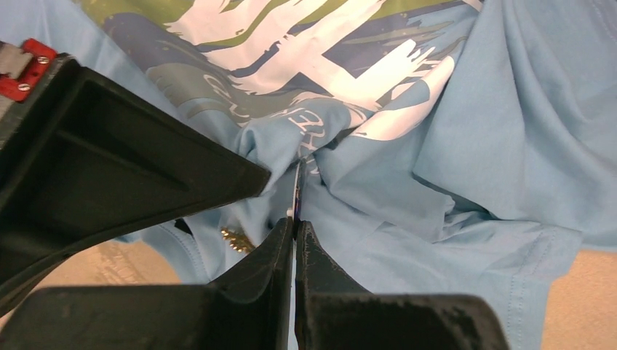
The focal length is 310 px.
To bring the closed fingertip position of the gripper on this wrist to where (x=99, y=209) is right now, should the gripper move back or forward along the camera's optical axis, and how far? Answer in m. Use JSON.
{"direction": "back", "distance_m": 0.029}

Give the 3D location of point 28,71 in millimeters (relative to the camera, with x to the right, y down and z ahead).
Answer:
(-88, -32, 96)

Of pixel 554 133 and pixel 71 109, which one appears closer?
pixel 71 109

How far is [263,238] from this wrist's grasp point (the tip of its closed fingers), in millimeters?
33

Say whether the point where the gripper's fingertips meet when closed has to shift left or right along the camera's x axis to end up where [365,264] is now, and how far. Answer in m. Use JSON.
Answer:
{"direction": "right", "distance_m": 0.045}

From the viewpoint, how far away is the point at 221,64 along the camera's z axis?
223 millimetres

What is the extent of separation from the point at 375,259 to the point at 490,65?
0.14m

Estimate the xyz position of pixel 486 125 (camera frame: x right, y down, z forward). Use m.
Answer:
(0.101, -0.030, 0.182)

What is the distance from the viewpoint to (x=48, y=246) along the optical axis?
0.11 metres

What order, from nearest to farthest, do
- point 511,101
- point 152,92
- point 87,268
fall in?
point 511,101, point 152,92, point 87,268

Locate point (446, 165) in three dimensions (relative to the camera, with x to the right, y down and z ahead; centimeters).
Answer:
(8.1, -0.7, 18.9)

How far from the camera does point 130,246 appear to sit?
0.851ft

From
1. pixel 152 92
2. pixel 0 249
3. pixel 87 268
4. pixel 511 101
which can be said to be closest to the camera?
pixel 0 249

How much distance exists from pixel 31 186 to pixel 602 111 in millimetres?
284

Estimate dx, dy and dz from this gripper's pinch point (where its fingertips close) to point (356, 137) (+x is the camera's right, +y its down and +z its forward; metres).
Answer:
(0.032, -0.047, 0.032)

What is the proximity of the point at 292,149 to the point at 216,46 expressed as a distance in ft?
0.38

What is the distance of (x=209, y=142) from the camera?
134mm

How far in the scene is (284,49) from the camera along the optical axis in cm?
21.3

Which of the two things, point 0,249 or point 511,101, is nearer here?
point 0,249

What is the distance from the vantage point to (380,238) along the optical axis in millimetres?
217

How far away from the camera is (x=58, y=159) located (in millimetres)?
111

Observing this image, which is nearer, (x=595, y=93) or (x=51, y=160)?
(x=51, y=160)

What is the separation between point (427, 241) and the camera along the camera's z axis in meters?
0.21

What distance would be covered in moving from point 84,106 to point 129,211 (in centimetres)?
4.2

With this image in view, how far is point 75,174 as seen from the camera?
114mm

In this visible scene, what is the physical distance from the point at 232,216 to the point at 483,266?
0.17m

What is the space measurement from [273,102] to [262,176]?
0.08 m
